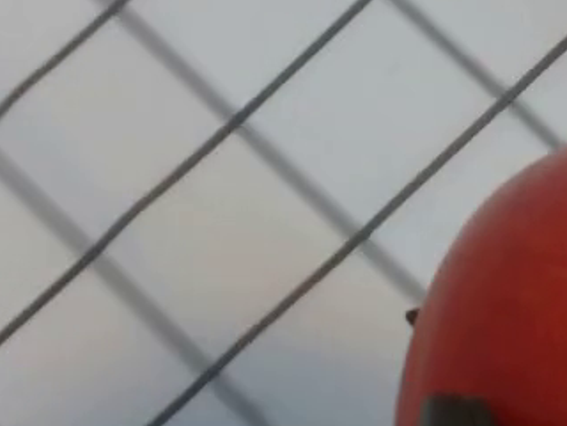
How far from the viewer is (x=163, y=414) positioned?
0.25 meters

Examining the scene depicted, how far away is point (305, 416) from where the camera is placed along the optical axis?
245mm

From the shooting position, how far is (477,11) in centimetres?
24.7

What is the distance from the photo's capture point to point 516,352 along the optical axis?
102 mm

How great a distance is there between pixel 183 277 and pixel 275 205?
2.8 cm

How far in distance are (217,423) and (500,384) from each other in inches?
6.07

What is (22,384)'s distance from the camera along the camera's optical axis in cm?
26.0

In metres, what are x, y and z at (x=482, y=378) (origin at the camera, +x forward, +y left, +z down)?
(0.105, -0.020, 0.017)

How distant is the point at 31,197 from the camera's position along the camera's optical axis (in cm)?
26.5

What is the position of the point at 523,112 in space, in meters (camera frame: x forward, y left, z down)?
(0.242, -0.055, -0.023)

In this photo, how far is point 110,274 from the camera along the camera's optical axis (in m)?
0.26

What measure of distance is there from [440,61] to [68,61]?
0.298 ft

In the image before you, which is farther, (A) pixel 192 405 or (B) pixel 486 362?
(A) pixel 192 405

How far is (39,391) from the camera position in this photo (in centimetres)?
25.9

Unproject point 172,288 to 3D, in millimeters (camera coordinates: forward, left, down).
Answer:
(256, 26, 18)

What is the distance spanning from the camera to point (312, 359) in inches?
9.71

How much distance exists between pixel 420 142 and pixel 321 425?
6.9 centimetres

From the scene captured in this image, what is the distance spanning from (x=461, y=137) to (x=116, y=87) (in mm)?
85

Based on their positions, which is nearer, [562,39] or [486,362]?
[486,362]

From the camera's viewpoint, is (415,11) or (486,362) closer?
(486,362)

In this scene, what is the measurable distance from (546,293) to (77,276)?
0.577 feet
